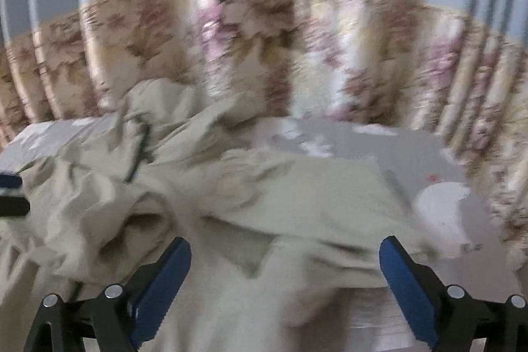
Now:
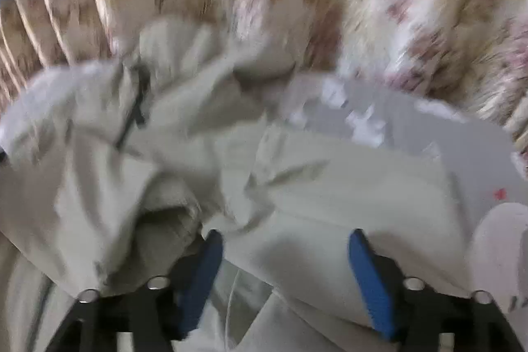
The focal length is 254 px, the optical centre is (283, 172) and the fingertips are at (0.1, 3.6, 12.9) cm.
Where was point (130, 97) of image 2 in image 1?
[136, 142]
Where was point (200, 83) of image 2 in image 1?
[193, 130]
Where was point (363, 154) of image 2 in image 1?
[314, 164]
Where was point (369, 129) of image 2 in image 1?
[319, 150]
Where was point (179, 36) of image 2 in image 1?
[170, 94]
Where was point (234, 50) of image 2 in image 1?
[213, 104]
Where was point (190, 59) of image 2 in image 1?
[179, 112]
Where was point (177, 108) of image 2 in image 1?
[177, 148]
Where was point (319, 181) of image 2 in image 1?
[282, 186]
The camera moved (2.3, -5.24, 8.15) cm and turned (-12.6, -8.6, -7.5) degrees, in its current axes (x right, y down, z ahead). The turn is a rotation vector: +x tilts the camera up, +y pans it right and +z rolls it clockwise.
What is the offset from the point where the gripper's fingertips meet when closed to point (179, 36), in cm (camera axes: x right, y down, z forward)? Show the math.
Same point in image 1: (170, 94)
Lens distortion: too large to triangulate
Depth ~ 25.3 cm
Right of the camera ~ -12.4 cm
Down from the camera ~ -16.1 cm
Offset = (right, down, depth) - fingertips = (-12.4, -16.1, 25.3) - (0.1, 3.6, 12.9) = (-12.5, -19.7, 12.4) cm
Is that point where the fingertips would close? no
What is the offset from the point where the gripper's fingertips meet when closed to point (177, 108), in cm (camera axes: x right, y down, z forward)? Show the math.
Same point in image 1: (177, 148)
Lens distortion: significant, but it mostly cancels in the depth
Corrected for the turn = (177, 148) rotated by (12.6, 8.6, 7.5) degrees = (223, 81)
Shift in x = 223 - 177 = 46 px
Pixels from centre = 223 - 283 = -60 px
Depth = (focal length * move right - pixels from centre * move ahead) / shift = (254 * 2.3 - (-60) * 8.15) / 46 = (584.2 - (-489)) / 46 = 1073.2 / 46 = 23.3 cm
Right of the camera ~ -10.6 cm
Down from the camera ~ -6.4 cm
Offset = (right, down, depth) - fingertips = (-10.6, -6.4, 23.3) - (0.1, 3.6, 12.9) = (-10.7, -10.0, 10.4) cm
Is that point where the fingertips would close? no
